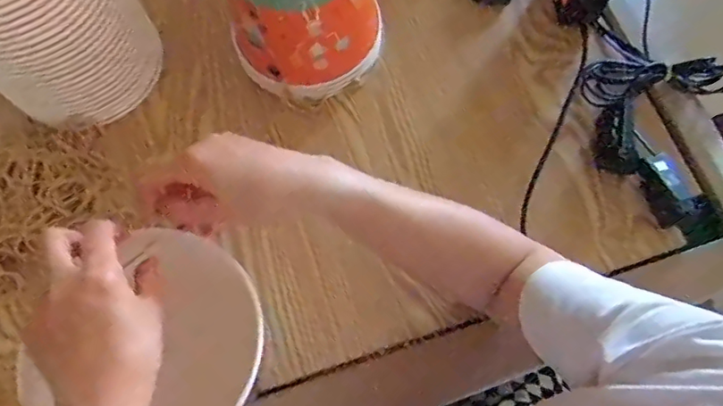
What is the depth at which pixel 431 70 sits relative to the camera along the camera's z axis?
0.60 meters

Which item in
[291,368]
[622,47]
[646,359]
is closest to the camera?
[646,359]

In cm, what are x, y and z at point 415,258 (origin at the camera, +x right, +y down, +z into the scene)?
(4.4, 4.5, 44.1)

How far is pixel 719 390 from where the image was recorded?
0.872 feet

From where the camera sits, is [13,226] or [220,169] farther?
[13,226]

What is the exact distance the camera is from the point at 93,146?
22.33 inches

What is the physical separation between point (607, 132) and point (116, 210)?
1.635 feet

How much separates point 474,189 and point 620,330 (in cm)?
24.0

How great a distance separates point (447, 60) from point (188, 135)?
0.978 feet

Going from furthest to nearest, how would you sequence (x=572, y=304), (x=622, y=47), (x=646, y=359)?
(x=622, y=47) → (x=572, y=304) → (x=646, y=359)

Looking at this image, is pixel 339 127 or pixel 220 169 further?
pixel 339 127

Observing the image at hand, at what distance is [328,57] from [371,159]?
11.3cm

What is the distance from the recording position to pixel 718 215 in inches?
21.08

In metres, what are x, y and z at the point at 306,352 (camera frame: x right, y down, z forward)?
(-0.050, 0.138, 0.508)

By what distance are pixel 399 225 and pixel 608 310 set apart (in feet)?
0.54

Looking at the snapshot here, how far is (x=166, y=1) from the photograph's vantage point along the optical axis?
638mm

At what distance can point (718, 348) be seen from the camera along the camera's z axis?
0.944ft

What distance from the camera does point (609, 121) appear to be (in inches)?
20.95

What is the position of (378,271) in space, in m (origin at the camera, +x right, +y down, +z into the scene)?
(0.017, 0.066, 0.518)

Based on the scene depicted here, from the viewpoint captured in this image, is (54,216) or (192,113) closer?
(54,216)

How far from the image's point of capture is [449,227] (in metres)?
0.43

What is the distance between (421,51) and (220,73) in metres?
0.23

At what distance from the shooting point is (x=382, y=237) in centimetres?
43.3
